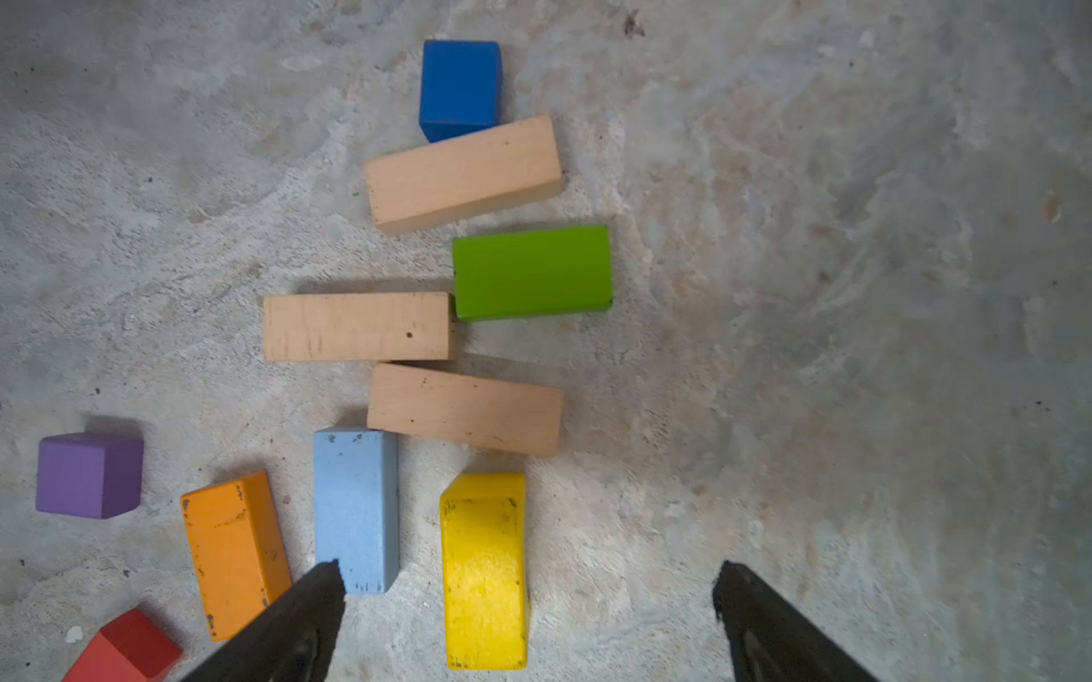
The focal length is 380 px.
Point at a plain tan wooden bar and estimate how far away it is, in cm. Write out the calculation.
Position in the image: (487, 413)
Opposite edges: (370, 396), (560, 423)
Size in pixels = sqrt((560 - 370)^2 + (423 - 396)^2) = 192 px
Real size ≈ 7.7 cm
Depth = focal length * real size / size in pixels = 380 * 7.7 / 192 = 15.2 cm
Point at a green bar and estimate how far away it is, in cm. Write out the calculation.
Position in the image: (544, 271)
Opposite edges: (454, 281), (610, 266)
Size in pixels = sqrt((610 - 454)^2 + (281 - 266)^2) = 157 px
Real size ≈ 6.1 cm
Depth = focal length * real size / size in pixels = 380 * 6.1 / 157 = 14.8 cm
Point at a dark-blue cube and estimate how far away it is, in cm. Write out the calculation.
Position in the image: (460, 72)
Opposite edges: (421, 90), (500, 93)
Size in pixels = sqrt((500 - 421)^2 + (93 - 90)^2) = 79 px
Real size ≈ 3.1 cm
Depth = focal length * real size / size in pixels = 380 * 3.1 / 79 = 14.9 cm
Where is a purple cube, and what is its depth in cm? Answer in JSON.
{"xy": [89, 467], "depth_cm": 16.0}
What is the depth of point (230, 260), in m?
0.170
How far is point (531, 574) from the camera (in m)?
0.163
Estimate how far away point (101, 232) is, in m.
0.173
